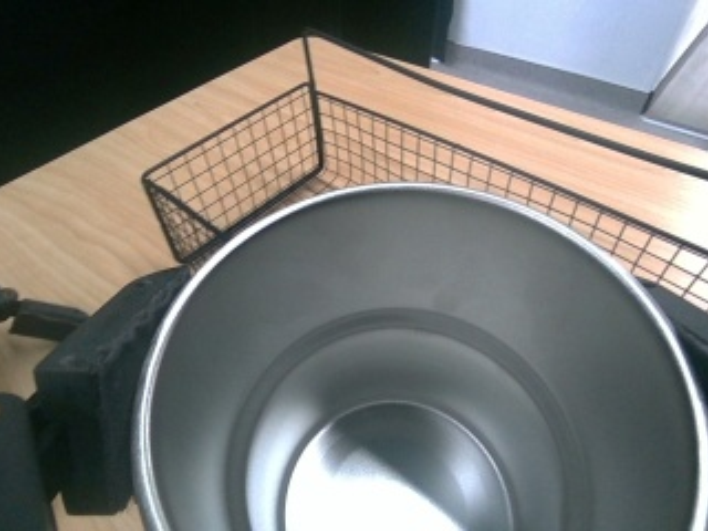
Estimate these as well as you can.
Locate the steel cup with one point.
(419, 366)
